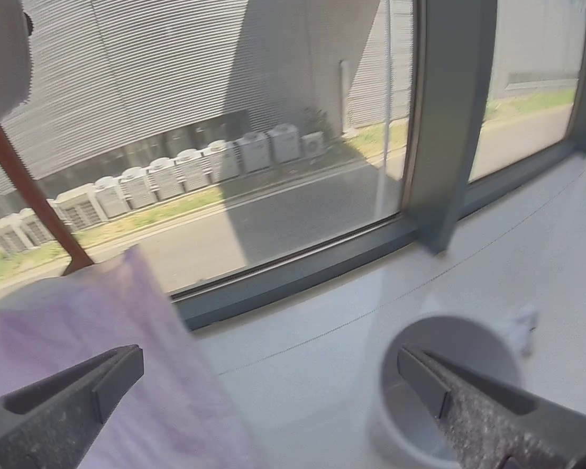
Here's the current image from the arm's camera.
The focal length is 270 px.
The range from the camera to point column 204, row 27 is 38.4 centimetres.
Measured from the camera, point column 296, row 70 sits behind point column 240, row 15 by 10.3 centimetres.
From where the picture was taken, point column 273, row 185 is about 64.1 centimetres away.
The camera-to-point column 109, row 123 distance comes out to 41.3 centimetres.
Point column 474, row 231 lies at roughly 84.6 centimetres from the camera.
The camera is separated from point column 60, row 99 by 34.6 centimetres.
